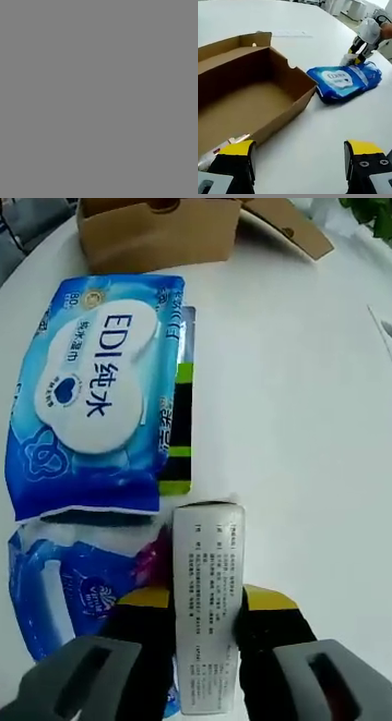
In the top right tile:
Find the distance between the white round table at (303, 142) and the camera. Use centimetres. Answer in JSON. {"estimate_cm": 29.4}
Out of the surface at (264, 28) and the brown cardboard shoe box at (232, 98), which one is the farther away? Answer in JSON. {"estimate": "surface at (264, 28)"}
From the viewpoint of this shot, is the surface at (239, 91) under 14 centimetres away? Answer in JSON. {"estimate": false}
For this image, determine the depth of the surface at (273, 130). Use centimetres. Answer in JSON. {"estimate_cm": 26.3}
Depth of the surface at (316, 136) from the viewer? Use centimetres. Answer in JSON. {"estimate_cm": 31.1}
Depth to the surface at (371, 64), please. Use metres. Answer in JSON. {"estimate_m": 0.477}
